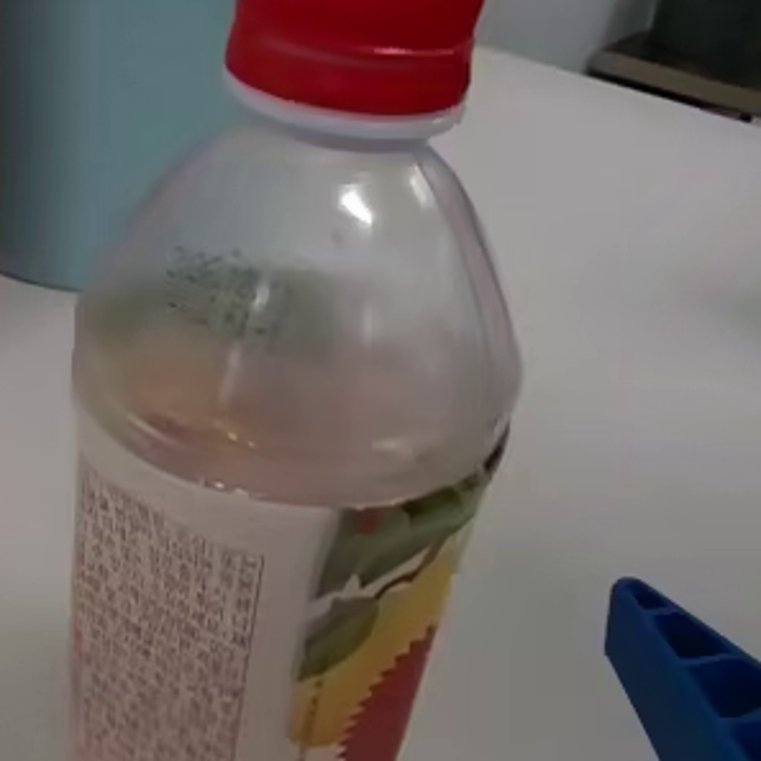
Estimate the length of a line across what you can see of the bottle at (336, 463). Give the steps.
Actual span ≈ 5.9 cm
Opposite edges: (81, 452), (493, 471)
Span in pixels = √((493 − 81)² + (471 − 452)²) = 412 px
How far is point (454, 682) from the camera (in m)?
0.28
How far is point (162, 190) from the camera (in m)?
0.14
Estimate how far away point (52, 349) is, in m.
0.41
